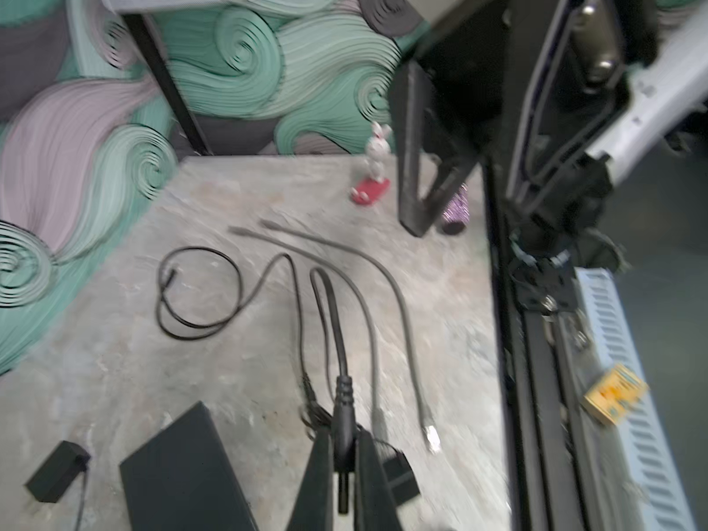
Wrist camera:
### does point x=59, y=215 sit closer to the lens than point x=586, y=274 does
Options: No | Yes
No

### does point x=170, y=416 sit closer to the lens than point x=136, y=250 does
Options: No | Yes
Yes

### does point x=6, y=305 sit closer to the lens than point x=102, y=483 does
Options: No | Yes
No

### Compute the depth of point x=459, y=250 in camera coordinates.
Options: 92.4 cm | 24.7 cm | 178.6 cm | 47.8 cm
47.8 cm

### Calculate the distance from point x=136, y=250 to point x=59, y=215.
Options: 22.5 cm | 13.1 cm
13.1 cm

